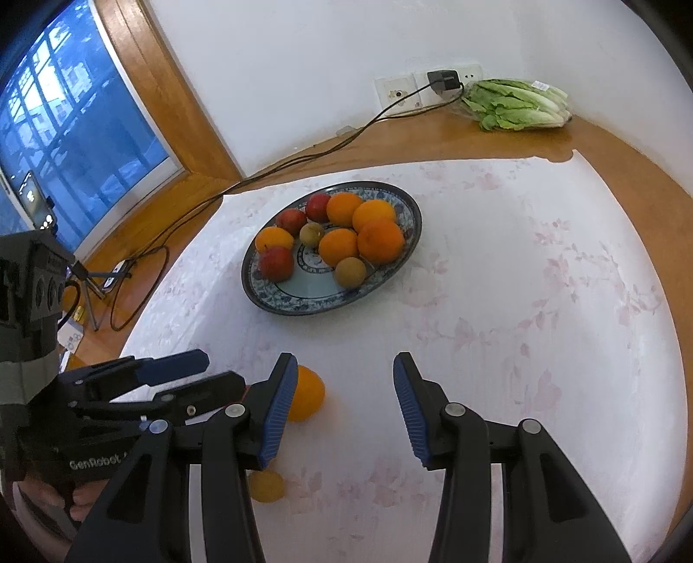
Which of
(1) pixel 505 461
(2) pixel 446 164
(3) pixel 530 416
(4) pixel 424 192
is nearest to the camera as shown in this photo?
(1) pixel 505 461

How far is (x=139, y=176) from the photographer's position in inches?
24.06

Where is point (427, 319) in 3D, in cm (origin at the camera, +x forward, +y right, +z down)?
(17.7, 5.5, 2.0)

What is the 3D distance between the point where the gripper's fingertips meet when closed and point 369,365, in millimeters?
45

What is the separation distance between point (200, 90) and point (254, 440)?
57.3 centimetres

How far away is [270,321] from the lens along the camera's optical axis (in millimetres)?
221

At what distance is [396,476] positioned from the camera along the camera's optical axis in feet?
0.398

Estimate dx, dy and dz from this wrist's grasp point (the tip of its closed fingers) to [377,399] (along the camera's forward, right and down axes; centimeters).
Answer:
(2.5, 1.8, 3.0)

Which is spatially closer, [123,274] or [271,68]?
[271,68]

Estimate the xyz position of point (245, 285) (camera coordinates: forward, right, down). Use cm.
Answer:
(22.9, -9.1, -0.5)

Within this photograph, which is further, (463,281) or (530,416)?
(463,281)

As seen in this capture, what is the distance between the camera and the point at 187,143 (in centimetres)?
40.7

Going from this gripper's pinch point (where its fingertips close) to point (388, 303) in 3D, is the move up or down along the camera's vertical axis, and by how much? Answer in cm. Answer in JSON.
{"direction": "up", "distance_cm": 2.7}

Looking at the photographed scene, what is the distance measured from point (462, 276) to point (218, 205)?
47.4cm

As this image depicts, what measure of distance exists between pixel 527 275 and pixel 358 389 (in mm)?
146

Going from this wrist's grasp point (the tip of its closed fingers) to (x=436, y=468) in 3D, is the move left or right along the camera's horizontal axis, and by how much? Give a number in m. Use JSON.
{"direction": "right", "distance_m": 0.026}

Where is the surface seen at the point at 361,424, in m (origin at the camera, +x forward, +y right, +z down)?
(0.147, 0.009, 0.081)

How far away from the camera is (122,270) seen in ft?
1.595

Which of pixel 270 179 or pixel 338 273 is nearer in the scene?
pixel 338 273

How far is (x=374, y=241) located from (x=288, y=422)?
142mm

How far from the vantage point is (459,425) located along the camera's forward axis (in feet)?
0.222

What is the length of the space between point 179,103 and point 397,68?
1.445ft

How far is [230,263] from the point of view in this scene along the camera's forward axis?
0.299m

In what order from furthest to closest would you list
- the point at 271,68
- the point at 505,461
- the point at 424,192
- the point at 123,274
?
the point at 123,274 → the point at 271,68 → the point at 424,192 → the point at 505,461

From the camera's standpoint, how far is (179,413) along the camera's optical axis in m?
0.101

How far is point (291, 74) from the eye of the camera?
1.249ft

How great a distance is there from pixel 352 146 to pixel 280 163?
162mm
